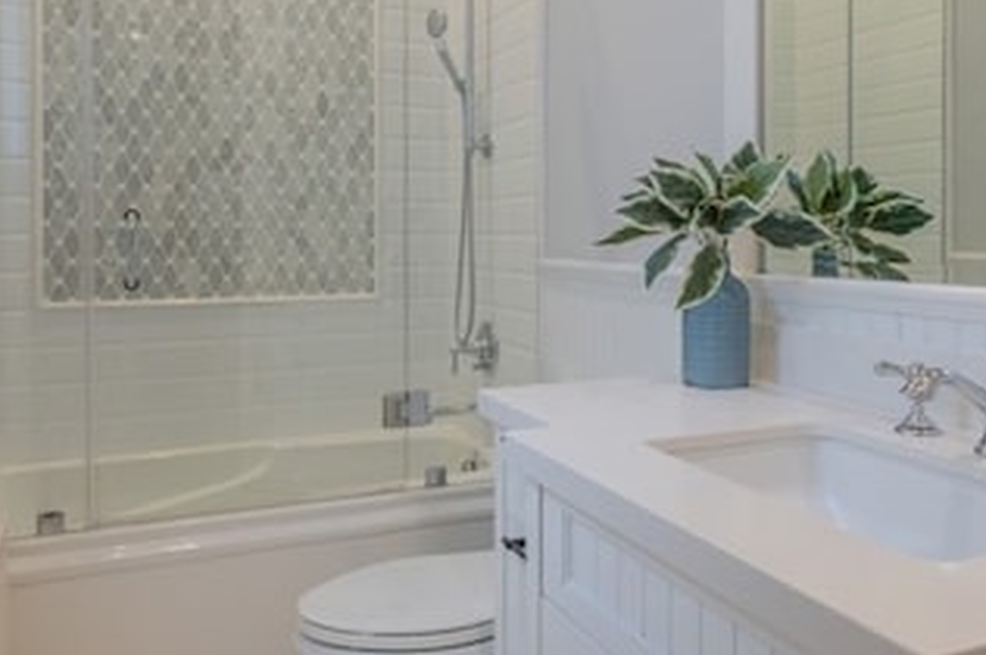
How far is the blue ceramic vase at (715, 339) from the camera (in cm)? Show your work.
Edges: (727, 275), (727, 390)
Actual size ≈ 19.9 cm
Apparent size = 390 − 275 = 115 px
Focal length ≈ 910 px
Distance from the camera = focal length × actual size / apparent size = 910 × 19.9 / 115 = 157.5 cm
